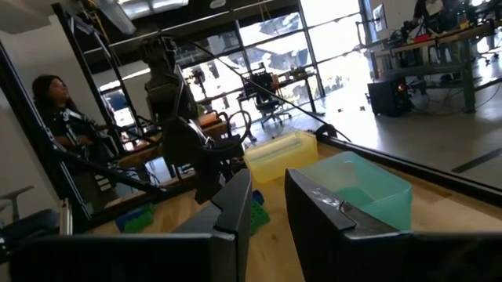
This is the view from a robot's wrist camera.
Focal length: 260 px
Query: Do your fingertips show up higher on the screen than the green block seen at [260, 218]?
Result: Yes.
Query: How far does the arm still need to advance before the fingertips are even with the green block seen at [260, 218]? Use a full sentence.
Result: The remaining forward travel before the fingers are even with the green block seen at [260, 218] is 285 mm.
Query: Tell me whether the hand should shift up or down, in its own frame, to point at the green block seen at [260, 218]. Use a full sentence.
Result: To aim directly at the green block seen at [260, 218], the end effector must shift, in its own frame, down.
